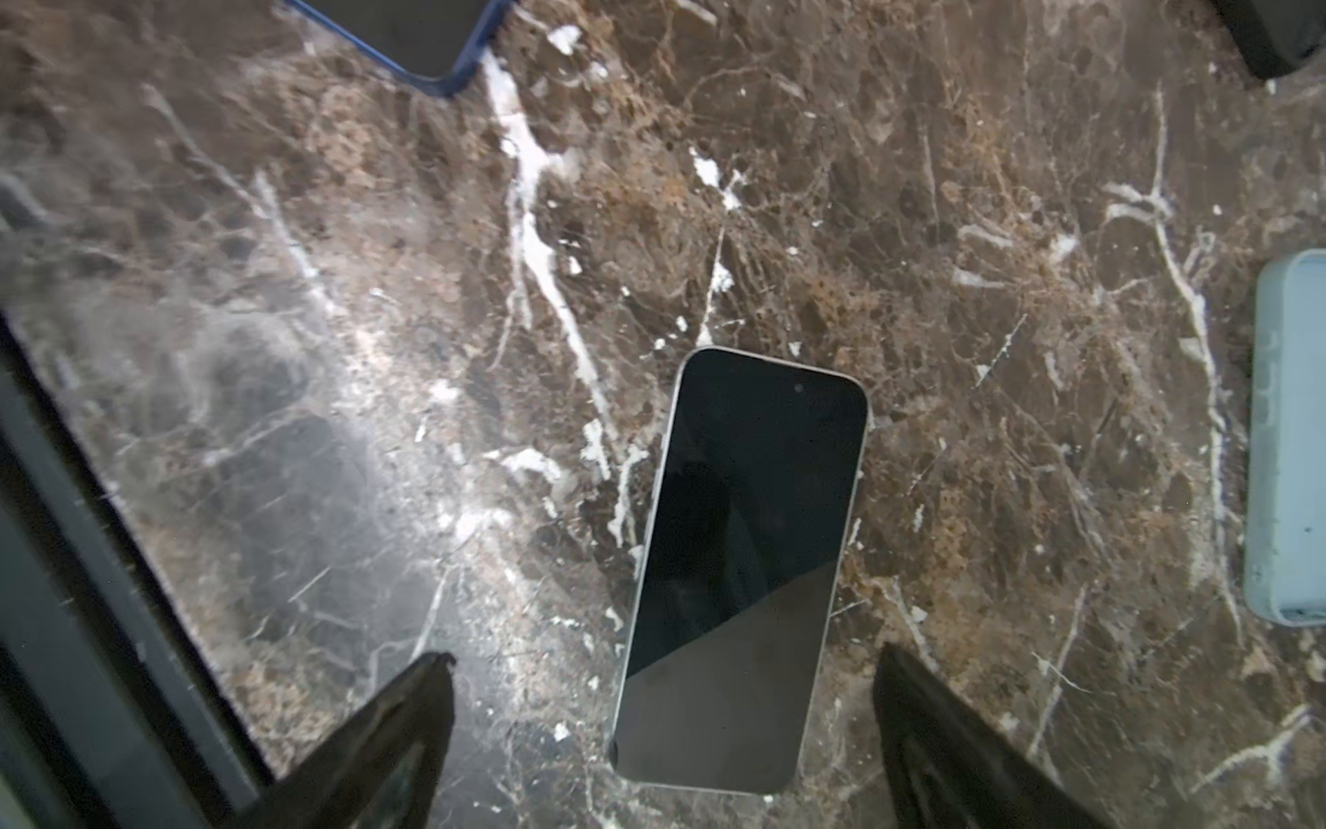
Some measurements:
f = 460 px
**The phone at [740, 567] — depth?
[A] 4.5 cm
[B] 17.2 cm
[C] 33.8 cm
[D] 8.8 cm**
[B] 17.2 cm

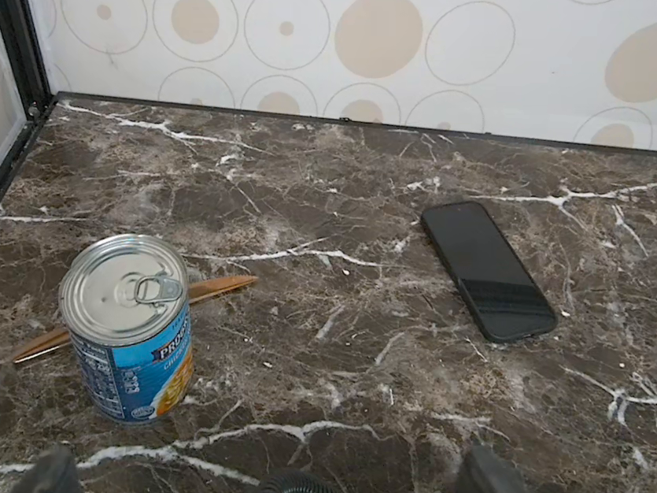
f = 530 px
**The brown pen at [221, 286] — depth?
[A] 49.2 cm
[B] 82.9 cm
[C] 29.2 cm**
[A] 49.2 cm

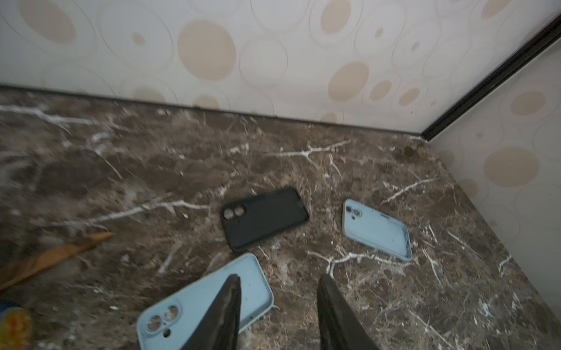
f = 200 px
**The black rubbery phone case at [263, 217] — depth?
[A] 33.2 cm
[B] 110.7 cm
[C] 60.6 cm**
[A] 33.2 cm

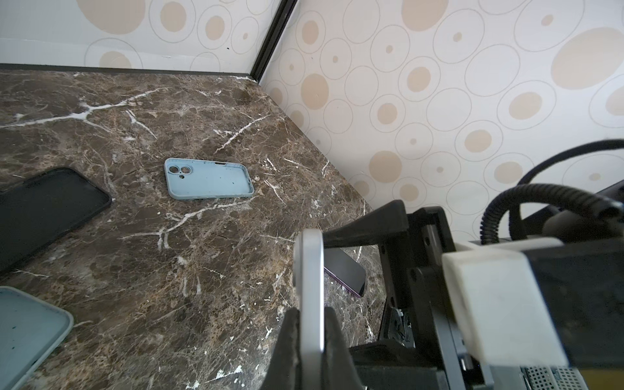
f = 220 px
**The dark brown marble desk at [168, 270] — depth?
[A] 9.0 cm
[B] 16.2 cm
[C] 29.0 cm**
[C] 29.0 cm

